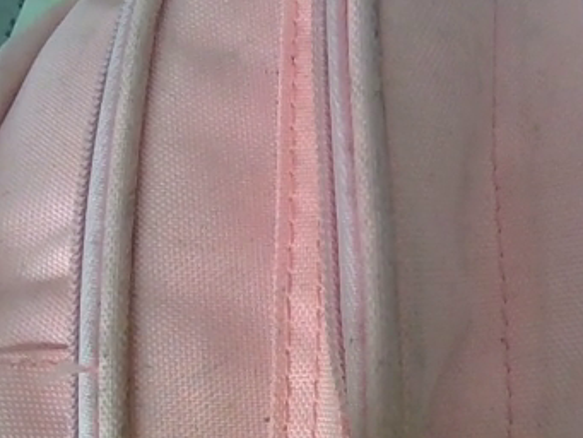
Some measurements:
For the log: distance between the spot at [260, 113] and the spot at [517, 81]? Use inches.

1.8 inches

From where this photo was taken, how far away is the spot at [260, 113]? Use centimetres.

12.1 centimetres

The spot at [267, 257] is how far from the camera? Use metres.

0.115 metres

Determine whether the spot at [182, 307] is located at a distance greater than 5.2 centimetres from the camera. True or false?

True

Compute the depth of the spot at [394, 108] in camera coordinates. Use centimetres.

9.5 centimetres

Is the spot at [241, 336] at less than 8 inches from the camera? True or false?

True

